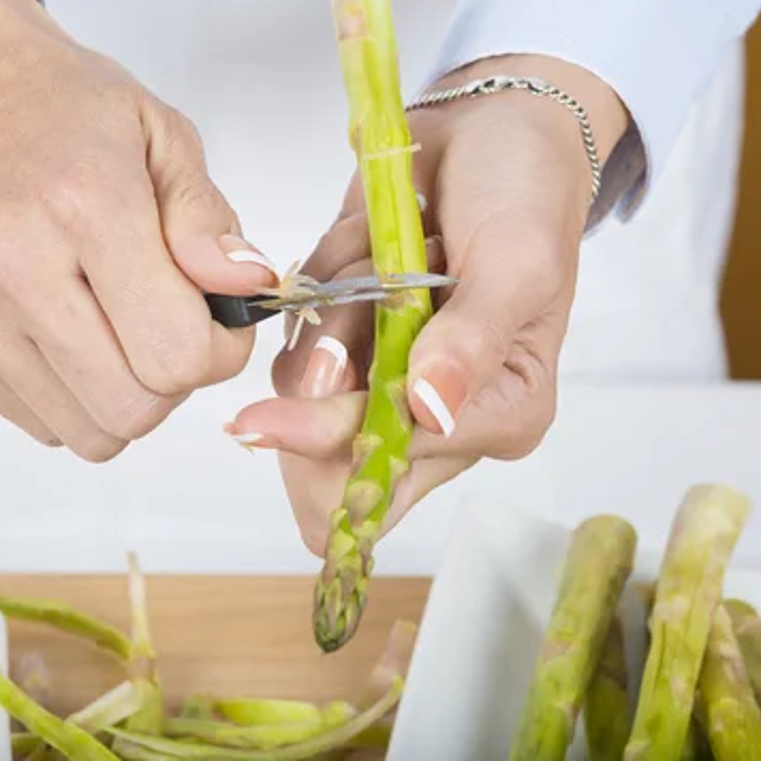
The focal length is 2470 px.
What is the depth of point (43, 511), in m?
0.932
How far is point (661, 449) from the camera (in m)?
0.963
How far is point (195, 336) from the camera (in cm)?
69.2
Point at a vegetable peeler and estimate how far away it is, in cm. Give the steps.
Position in the image: (315, 296)
Opposite edges: (212, 311), (454, 278)
Span in the image = √((454 - 212)² + (311 - 278)²) = 244 px
Physical span ≈ 6.8 cm
Depth = focal length · physical span / span in the image = 2470 · 6.8 / 244 = 68.8 cm
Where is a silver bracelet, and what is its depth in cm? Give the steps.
Position in the image: (535, 90)
Opposite edges: (426, 95), (593, 140)
Span in the image = √((593 - 426)² + (140 - 95)²) = 173 px
Physical span ≈ 5.7 cm
Depth = focal length · physical span / span in the image = 2470 · 5.7 / 173 = 81.4 cm
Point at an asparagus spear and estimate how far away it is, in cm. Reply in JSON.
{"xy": [385, 257], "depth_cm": 70.9}
